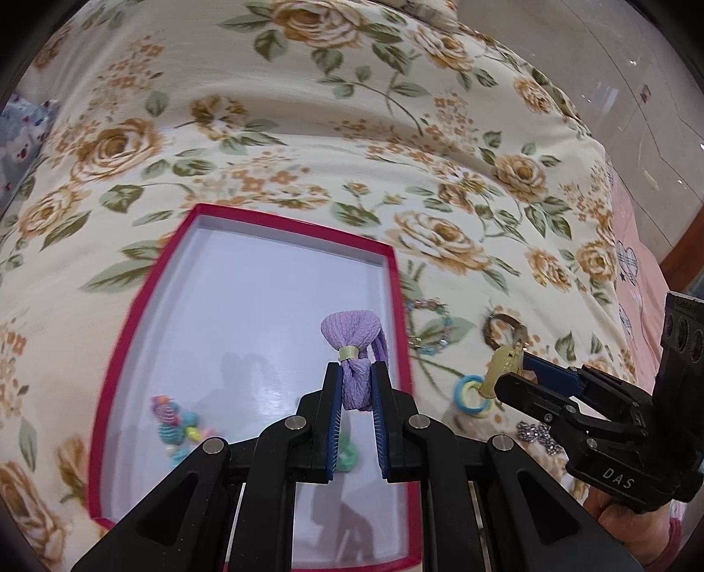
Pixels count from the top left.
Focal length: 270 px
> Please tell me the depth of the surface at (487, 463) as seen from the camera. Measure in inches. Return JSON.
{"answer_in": 2.4}
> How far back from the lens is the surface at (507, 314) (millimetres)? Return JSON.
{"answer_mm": 312}
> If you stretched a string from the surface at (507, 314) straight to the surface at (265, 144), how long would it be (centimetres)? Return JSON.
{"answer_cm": 44.0}
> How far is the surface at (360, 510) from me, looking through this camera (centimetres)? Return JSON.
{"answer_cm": 14.6}
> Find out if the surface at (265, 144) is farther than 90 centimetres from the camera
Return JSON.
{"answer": false}
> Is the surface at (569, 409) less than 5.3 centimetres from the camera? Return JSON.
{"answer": false}
